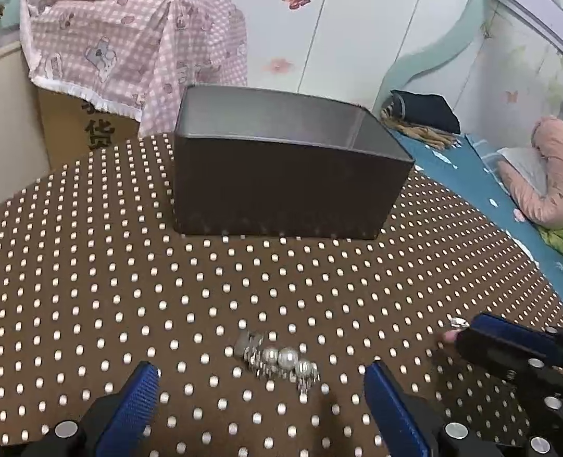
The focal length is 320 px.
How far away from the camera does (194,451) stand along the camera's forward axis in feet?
0.342

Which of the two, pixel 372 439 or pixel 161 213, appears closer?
pixel 372 439

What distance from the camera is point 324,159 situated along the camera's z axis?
0.579 ft

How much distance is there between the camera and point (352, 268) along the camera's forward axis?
8.11 inches

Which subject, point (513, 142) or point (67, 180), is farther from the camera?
point (513, 142)

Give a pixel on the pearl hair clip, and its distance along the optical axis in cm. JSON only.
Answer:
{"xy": [278, 362], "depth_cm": 14.0}

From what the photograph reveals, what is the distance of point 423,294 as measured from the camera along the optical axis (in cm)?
20.2

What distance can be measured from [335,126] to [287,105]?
4.6cm

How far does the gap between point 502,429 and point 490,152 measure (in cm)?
167.1

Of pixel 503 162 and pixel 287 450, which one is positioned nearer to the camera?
pixel 287 450

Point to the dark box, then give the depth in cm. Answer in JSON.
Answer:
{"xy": [288, 182], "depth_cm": 18.4}

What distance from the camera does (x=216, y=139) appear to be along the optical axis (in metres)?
0.157

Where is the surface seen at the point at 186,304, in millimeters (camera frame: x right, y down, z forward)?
(-49, 38, 159)

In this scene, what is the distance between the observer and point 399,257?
0.225 m

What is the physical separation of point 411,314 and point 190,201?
0.151m

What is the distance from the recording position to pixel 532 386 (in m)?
0.090

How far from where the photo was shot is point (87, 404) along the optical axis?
0.106 metres

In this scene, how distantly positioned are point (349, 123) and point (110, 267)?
0.214 metres

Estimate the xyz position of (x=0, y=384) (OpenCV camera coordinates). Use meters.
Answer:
(-0.136, 0.068, 0.097)
